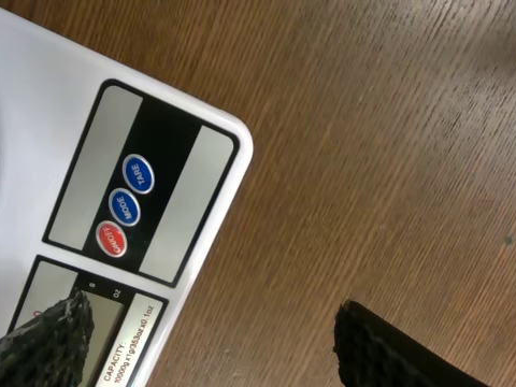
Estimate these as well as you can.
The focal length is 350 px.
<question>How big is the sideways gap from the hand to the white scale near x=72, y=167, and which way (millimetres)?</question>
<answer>left by 55 mm</answer>
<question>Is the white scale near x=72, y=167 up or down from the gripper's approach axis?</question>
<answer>up</answer>
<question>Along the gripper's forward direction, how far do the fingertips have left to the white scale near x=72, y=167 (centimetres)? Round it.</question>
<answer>5 cm</answer>
